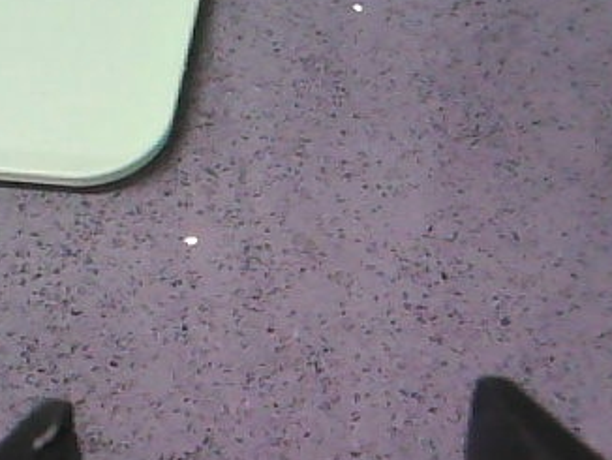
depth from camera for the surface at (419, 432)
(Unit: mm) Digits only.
307
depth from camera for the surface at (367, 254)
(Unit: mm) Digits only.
345
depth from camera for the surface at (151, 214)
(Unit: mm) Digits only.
352
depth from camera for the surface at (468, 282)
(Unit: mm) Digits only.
338
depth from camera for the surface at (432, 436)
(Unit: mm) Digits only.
306
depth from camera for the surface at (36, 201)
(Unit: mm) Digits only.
354
